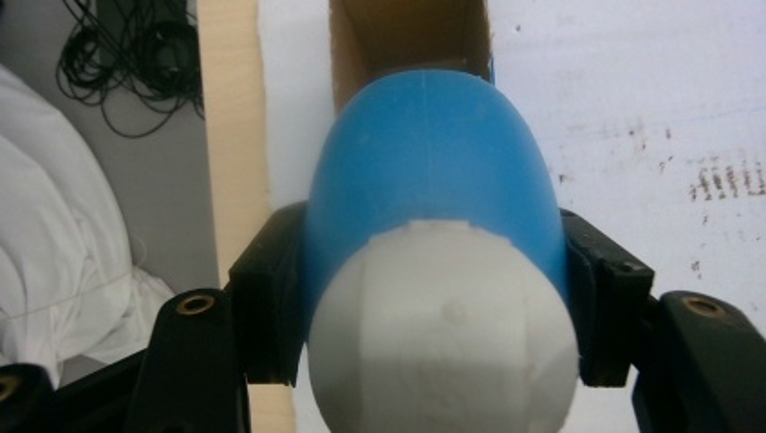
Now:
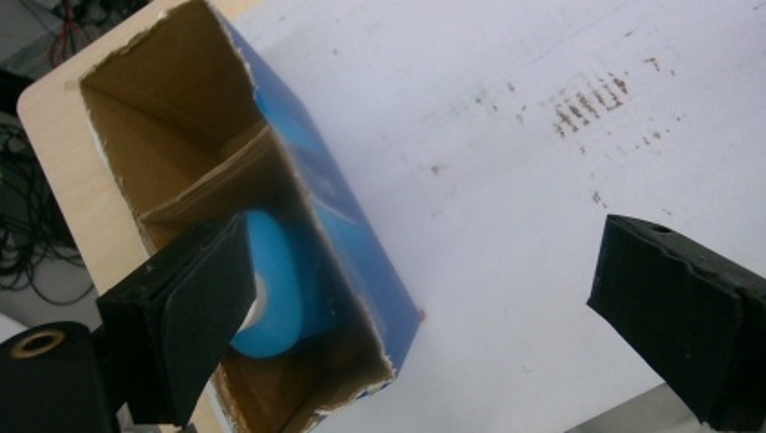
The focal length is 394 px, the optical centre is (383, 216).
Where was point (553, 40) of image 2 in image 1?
[733, 106]
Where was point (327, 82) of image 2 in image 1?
[499, 53]
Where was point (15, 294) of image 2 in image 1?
[84, 108]
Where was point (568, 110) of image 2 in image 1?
[710, 178]
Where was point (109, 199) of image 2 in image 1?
[249, 73]
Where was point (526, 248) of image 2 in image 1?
hidden
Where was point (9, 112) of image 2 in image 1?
out of view
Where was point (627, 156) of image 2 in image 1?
[744, 242]
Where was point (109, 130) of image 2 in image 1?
[336, 33]
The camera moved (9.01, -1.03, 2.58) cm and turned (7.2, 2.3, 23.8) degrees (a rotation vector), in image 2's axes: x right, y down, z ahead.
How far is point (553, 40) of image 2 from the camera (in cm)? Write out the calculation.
In image 1: (733, 106)
Lens distortion: small
Corrected for the turn = (733, 106) rotated by (-7.2, -2.3, -23.8) degrees = (633, 41)
Parallax in x = 633 - 553 = 80 px
Pixels from centre = 633 - 383 = 250 px
Depth = (focal length * move right - pixels from centre * move ahead) / parallax = (394 * 9.01 - 250 * 2.58) / 80 = (3549.94 - 645) / 80 = 2904.94 / 80 = 36.3 cm
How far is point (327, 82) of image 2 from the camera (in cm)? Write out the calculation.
In image 1: (499, 53)
Lens distortion: small
Corrected for the turn = (499, 53) rotated by (-7.2, -2.3, -23.8) degrees = (416, 81)
Parallax in x = 416 - 327 = 89 px
Pixels from centre = 416 - 383 = 33 px
Depth = (focal length * move right - pixels from centre * move ahead) / parallax = (394 * 9.01 - 33 * 2.58) / 89 = (3549.94 - 85.14) / 89 = 3464.8 / 89 = 38.9 cm
